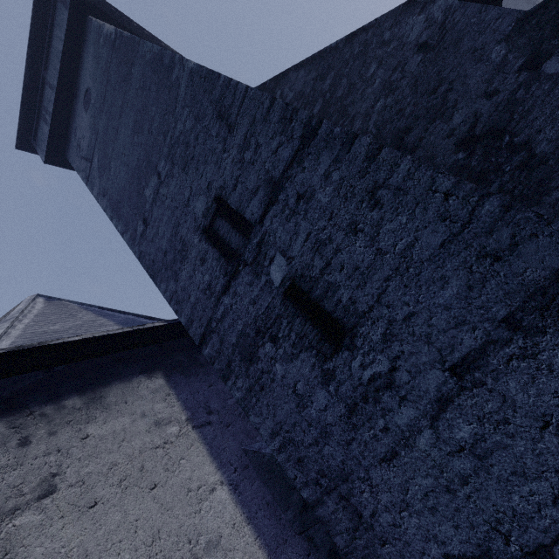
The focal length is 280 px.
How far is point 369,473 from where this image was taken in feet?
8.51

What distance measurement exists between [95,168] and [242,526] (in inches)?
284

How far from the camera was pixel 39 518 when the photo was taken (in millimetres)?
2578

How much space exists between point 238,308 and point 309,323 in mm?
1083

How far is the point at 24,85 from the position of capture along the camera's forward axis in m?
7.33

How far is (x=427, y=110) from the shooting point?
14.2 ft

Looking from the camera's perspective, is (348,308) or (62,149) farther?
(62,149)

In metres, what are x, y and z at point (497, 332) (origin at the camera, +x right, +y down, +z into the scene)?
(1.54, 0.37, 1.98)

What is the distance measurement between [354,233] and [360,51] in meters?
4.37

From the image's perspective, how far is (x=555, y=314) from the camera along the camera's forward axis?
5.87 ft

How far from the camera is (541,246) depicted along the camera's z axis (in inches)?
71.6

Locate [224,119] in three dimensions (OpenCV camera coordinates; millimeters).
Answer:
(-709, -2082, 3631)

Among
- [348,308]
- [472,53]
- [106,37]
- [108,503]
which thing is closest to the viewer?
[348,308]

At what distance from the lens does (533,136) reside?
3605 millimetres

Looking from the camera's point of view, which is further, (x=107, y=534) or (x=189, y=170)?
(x=189, y=170)

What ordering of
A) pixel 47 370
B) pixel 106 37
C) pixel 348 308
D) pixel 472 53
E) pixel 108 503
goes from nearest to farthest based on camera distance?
pixel 348 308, pixel 108 503, pixel 47 370, pixel 472 53, pixel 106 37

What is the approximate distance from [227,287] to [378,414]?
2270mm

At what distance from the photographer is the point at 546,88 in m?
3.51

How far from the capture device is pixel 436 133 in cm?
428

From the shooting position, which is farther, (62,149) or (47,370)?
(62,149)

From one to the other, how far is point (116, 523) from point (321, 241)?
3.49 meters

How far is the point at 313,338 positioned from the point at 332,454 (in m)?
1.17

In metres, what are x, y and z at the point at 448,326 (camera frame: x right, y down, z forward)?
(1.31, 0.36, 2.16)
